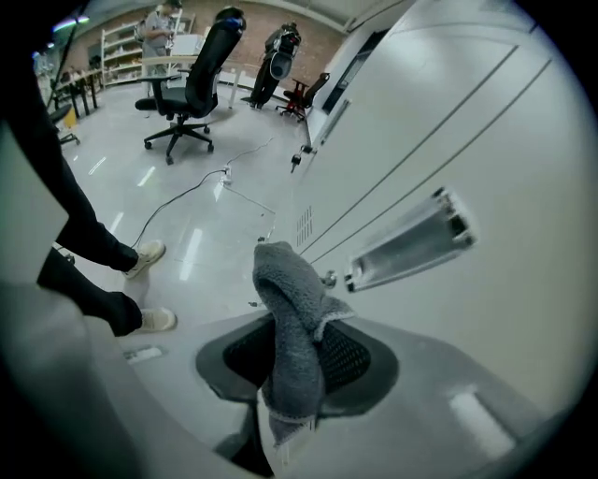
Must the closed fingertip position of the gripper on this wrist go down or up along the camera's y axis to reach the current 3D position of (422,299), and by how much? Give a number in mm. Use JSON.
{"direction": "up", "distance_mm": 20}

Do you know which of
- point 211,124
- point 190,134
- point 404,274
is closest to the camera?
point 404,274

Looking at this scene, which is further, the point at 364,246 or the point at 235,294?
the point at 235,294

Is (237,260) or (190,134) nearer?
(237,260)

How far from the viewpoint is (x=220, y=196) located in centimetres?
86.3

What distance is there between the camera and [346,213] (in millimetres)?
153

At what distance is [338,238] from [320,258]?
0.137 ft

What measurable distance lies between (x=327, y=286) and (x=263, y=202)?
0.946 m

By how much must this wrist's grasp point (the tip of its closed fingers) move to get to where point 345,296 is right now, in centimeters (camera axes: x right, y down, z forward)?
(5.2, 0.2, 2.2)

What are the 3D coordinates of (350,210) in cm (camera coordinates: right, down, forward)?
(5.6, -3.1, 14.6)

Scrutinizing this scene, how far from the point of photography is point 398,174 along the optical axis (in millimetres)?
93

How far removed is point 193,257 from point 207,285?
0.555 ft

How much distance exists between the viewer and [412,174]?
81 millimetres

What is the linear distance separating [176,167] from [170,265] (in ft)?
2.540

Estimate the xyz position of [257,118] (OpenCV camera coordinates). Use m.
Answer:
(-0.637, -1.837, 1.688)

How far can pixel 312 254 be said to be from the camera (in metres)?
0.209

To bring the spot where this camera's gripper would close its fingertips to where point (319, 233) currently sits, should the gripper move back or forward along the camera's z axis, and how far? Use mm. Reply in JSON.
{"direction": "forward", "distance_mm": 96}

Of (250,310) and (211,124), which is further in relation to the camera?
(211,124)

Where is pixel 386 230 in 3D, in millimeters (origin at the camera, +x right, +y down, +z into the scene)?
(66, -7, 97)

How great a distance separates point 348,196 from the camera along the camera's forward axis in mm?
154

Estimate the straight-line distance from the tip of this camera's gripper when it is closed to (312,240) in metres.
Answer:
0.126

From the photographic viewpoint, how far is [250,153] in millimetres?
1206

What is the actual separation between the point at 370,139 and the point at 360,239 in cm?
11.7

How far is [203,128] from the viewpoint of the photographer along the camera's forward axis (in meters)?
1.090

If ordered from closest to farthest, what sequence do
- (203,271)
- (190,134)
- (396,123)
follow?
(396,123) → (203,271) → (190,134)

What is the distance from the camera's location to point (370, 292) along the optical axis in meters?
0.099

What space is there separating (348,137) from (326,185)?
80 millimetres
